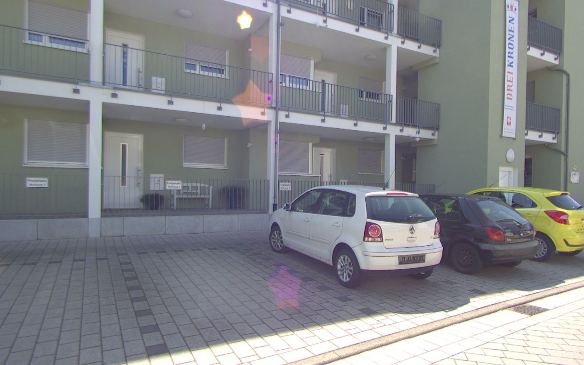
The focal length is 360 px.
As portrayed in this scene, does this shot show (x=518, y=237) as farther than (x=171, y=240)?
No

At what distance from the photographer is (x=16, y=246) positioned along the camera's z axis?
6514 millimetres

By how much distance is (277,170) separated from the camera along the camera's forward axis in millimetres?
12516

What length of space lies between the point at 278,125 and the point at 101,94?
4722 mm

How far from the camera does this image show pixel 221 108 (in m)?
9.85

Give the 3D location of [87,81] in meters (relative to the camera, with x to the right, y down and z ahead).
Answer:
(-4.75, -2.24, 8.23)

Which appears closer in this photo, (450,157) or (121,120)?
(121,120)

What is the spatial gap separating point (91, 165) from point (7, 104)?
2.82 m

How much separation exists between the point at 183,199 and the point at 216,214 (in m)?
2.42

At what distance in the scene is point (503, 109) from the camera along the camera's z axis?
12.8 metres

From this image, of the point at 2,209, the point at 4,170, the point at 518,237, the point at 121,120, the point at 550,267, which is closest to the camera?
the point at 518,237

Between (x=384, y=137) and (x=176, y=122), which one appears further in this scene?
(x=384, y=137)

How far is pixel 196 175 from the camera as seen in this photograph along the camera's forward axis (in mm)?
11896

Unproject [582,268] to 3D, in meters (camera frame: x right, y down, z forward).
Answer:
(5.49, 1.57, 6.92)

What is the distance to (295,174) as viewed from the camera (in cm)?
1288

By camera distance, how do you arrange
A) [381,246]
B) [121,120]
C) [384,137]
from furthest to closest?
[384,137] → [121,120] → [381,246]

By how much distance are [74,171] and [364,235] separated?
815 centimetres

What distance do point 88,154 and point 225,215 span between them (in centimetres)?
367

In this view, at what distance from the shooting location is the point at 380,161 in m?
16.0

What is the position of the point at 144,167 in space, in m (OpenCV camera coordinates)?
(-4.60, -0.46, 11.05)

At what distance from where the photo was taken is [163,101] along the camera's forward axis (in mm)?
9108

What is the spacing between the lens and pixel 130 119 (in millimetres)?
10827

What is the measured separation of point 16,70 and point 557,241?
1193 centimetres
